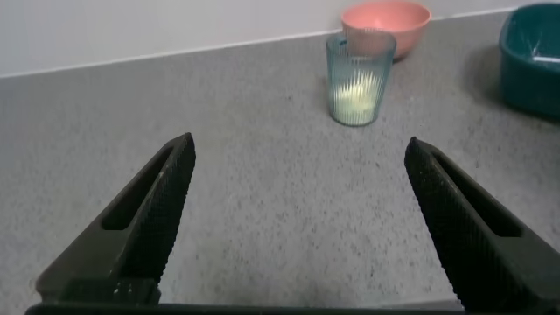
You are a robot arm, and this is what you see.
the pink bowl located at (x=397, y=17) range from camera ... 52 cm
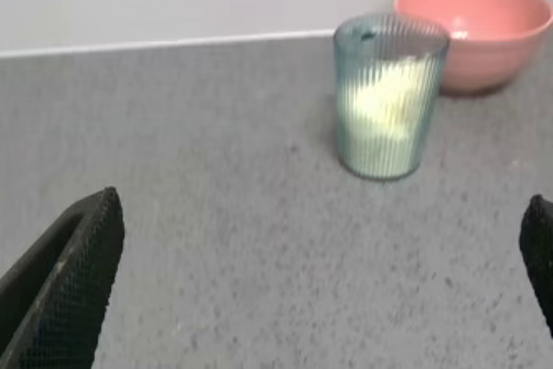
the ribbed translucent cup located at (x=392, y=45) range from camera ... 43 cm
